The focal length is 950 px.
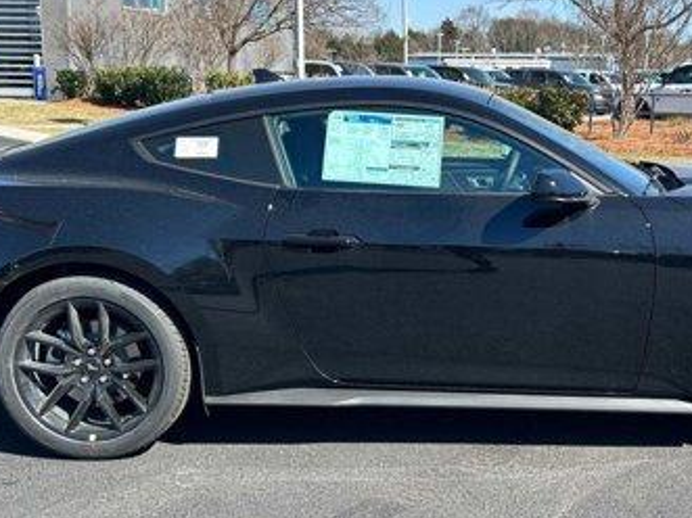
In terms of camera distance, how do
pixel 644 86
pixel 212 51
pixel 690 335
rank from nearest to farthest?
pixel 690 335, pixel 644 86, pixel 212 51

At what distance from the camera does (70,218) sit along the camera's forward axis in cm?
382

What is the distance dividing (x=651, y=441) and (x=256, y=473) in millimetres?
1642

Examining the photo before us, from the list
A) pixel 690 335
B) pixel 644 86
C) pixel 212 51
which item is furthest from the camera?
pixel 212 51

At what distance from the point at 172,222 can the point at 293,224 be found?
474 mm

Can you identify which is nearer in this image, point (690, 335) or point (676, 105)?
point (690, 335)

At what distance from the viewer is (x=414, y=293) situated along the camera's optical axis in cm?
368

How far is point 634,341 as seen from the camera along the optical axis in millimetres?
3609

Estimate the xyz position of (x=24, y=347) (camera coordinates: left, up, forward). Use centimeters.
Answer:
(126, -35, 391)

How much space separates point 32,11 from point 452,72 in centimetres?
1350

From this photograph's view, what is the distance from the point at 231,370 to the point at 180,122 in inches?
40.4

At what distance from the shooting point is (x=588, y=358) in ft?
12.0

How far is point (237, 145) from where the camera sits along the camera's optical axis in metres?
3.87

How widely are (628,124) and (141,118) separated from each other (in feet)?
48.9

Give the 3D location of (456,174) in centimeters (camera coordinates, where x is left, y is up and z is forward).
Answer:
(-44, 34, 379)

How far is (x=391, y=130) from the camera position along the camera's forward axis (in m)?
3.81

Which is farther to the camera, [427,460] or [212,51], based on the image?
[212,51]

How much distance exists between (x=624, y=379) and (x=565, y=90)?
15629 millimetres

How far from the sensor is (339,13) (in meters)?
29.6

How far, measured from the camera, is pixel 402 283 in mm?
3680

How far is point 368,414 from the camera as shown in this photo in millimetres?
4378

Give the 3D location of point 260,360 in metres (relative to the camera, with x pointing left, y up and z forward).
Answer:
(0.33, -0.40, 3.81)
